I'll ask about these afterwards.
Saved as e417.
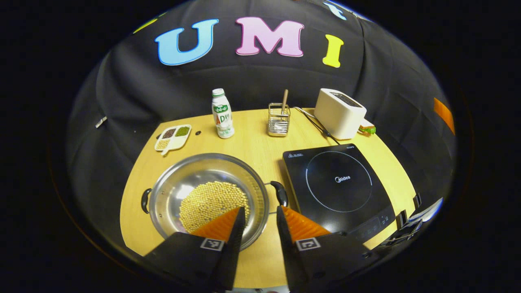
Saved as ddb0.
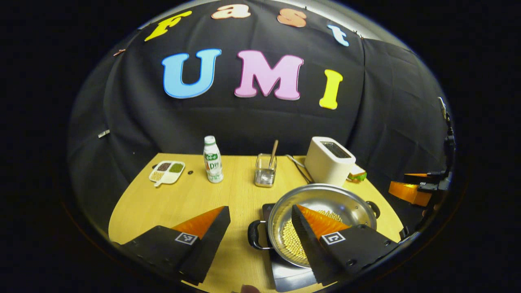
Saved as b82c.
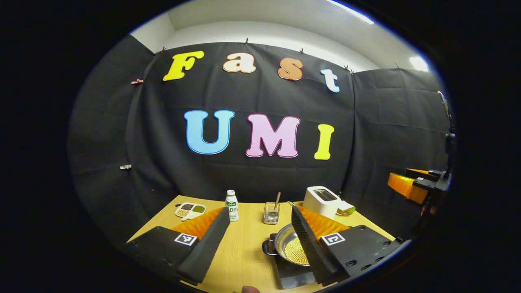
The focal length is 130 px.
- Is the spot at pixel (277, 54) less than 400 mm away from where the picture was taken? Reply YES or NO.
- NO
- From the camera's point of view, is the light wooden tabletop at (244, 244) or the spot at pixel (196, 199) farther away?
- the spot at pixel (196, 199)
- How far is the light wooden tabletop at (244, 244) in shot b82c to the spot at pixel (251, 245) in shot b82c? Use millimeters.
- 27 mm
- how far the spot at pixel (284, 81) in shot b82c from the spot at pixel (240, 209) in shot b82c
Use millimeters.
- 1002 mm
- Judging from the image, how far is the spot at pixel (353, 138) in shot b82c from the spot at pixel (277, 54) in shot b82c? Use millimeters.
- 1030 mm
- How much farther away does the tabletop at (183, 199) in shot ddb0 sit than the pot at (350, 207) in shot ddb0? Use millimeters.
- 120 mm
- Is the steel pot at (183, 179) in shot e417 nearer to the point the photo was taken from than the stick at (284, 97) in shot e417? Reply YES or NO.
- YES
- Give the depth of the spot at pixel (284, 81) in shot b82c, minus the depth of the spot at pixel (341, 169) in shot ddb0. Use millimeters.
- 433 mm
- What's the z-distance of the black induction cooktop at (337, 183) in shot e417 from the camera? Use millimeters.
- 253 mm
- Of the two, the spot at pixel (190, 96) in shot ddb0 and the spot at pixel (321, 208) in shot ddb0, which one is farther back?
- the spot at pixel (190, 96) in shot ddb0
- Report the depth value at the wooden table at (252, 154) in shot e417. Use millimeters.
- 416 mm
